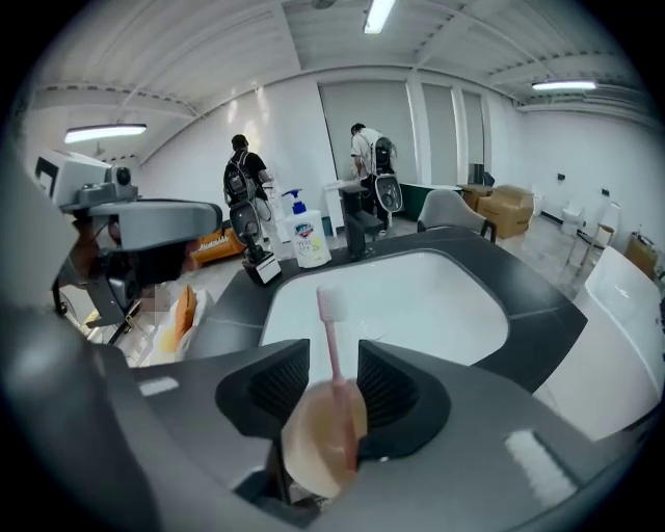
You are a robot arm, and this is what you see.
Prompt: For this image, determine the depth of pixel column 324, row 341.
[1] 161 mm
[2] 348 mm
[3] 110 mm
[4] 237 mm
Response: [4] 237 mm

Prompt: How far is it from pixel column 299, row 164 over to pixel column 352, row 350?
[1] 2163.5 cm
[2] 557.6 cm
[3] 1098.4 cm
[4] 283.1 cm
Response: [4] 283.1 cm

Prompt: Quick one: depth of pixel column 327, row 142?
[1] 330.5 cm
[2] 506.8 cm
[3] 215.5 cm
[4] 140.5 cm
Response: [3] 215.5 cm

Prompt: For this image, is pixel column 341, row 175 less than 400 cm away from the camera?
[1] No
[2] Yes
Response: [2] Yes

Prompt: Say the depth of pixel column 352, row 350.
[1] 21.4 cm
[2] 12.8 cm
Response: [1] 21.4 cm

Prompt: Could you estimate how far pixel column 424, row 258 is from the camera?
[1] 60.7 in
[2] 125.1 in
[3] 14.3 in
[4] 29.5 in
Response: [3] 14.3 in

